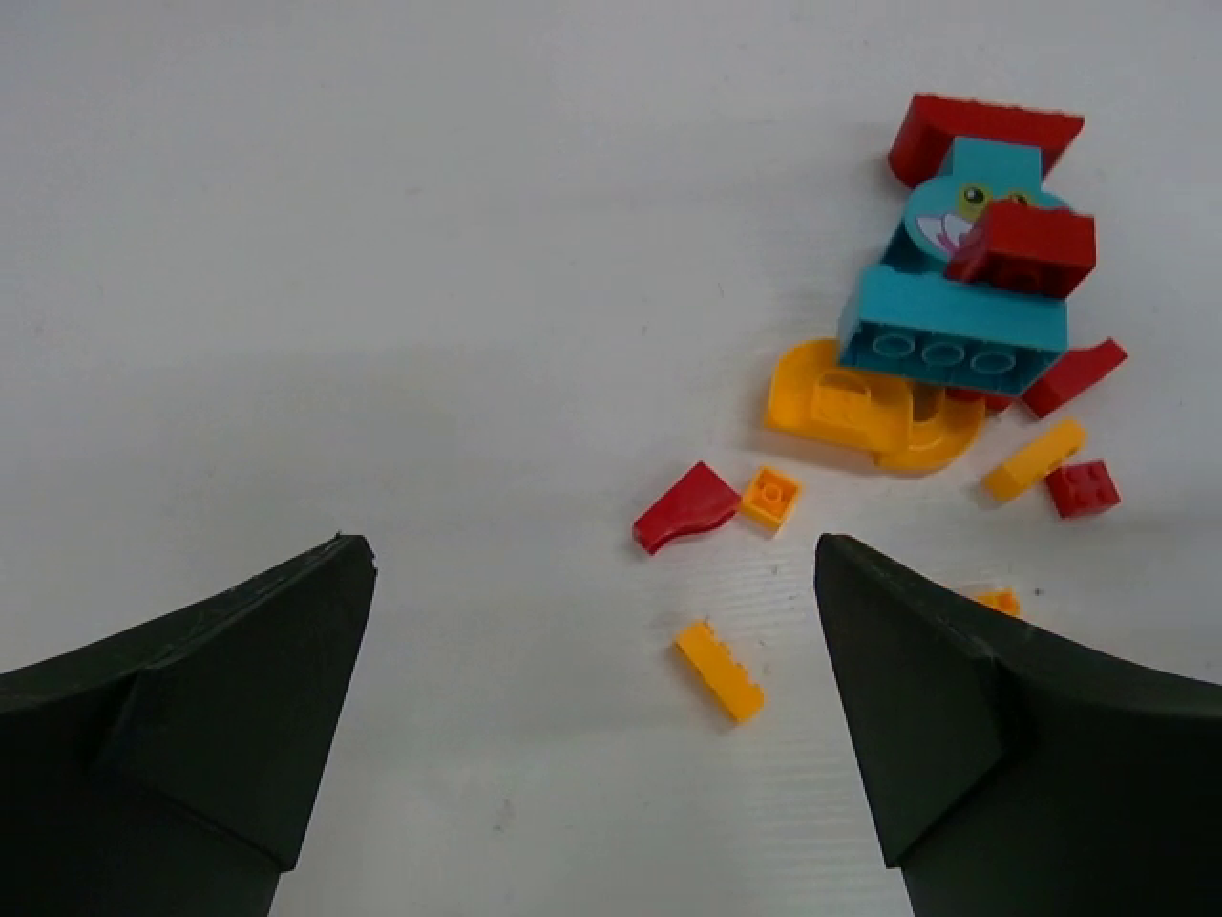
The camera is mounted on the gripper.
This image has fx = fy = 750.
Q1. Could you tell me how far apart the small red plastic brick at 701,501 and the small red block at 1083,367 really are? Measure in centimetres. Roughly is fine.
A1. about 14 cm

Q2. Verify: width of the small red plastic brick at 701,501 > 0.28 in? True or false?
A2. true

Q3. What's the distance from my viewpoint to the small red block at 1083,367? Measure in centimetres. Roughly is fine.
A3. about 26 cm

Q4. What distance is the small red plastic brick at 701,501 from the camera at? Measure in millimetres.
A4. about 242 mm

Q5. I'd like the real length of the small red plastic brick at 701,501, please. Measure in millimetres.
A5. about 33 mm

